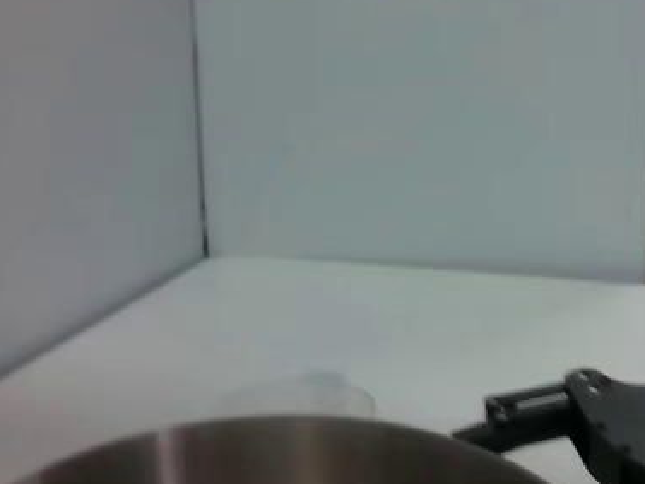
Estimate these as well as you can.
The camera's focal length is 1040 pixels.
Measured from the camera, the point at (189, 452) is 40cm away.
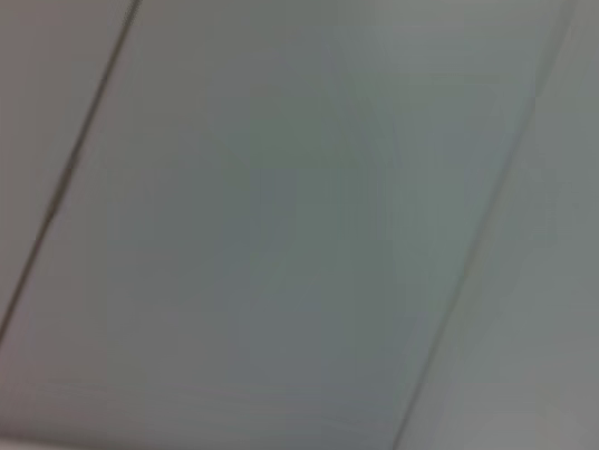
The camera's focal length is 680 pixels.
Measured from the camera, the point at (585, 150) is 74cm away.
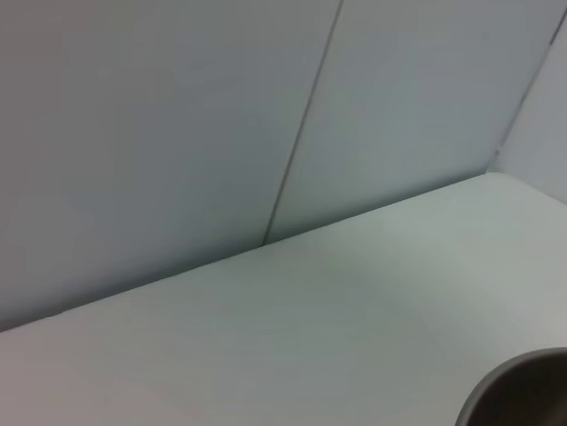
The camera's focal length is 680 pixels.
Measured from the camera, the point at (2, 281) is 38cm away.
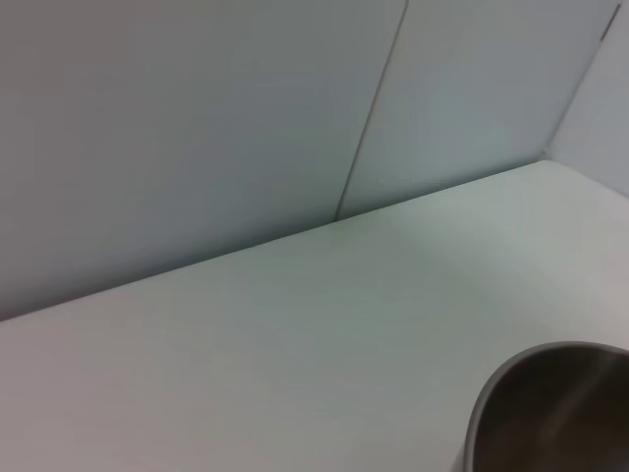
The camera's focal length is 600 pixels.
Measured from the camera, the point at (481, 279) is 50cm away.
